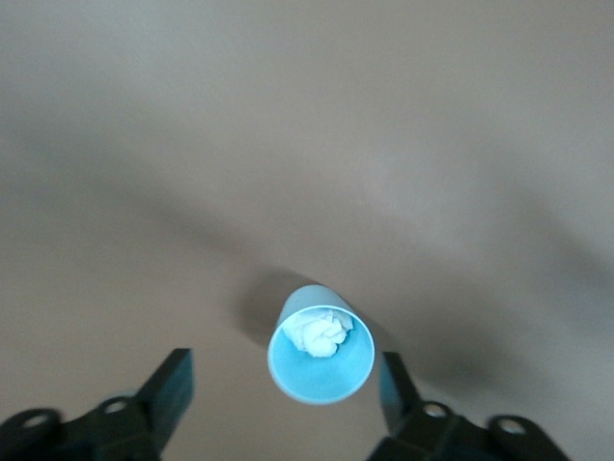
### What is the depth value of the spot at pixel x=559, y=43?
~0.311 meters.

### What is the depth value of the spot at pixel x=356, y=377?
~0.286 meters.

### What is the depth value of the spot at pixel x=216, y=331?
~0.339 meters.

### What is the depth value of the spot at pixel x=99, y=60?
~0.299 meters.

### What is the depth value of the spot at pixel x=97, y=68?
~0.300 meters.

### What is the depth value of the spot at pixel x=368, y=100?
~0.313 meters.

